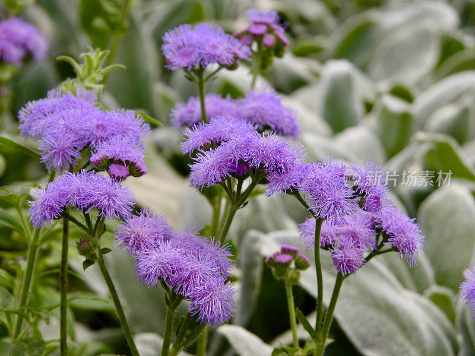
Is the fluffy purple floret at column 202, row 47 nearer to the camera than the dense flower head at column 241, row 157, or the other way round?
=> The dense flower head sits closer.
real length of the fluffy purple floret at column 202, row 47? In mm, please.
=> Looks like 46 millimetres.
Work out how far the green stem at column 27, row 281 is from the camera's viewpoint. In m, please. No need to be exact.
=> That's 0.44 metres.
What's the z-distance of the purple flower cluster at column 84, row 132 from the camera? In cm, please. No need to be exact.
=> That's 39 centimetres.
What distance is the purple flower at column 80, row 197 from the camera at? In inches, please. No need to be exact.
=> Roughly 14 inches.
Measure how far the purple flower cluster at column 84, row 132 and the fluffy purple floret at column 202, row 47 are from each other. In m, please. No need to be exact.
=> Around 0.09 metres.
